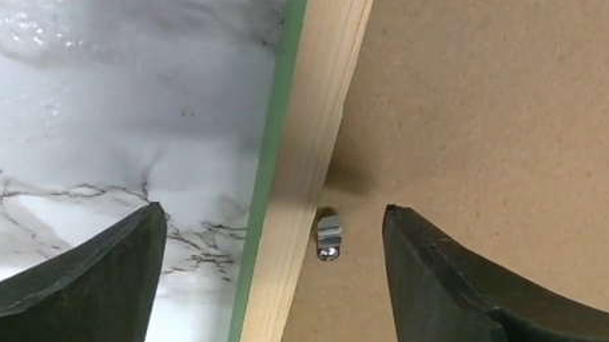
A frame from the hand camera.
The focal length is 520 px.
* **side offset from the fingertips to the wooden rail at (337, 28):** 1.5 centimetres right
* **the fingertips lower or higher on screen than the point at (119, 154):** lower
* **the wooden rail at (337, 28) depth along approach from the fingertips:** 1.8 centimetres
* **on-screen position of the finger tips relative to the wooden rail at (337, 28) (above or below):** below
